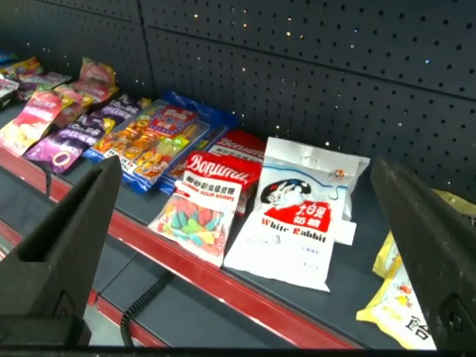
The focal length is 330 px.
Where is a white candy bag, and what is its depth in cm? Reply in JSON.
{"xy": [297, 222], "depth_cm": 43.6}
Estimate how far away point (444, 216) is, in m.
0.093
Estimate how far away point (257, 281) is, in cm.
41.8
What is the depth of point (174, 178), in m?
0.538
